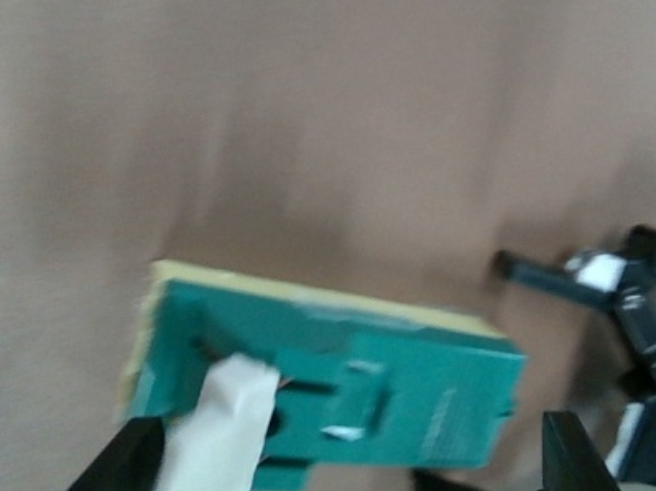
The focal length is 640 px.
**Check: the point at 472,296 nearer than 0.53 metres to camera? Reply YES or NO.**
YES.

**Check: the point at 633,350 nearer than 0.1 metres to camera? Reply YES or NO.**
NO.

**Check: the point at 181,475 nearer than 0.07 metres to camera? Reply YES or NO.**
NO.

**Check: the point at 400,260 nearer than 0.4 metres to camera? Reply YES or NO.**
YES.

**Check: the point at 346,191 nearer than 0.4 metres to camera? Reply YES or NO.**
YES.

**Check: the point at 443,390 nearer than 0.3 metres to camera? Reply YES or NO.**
YES.

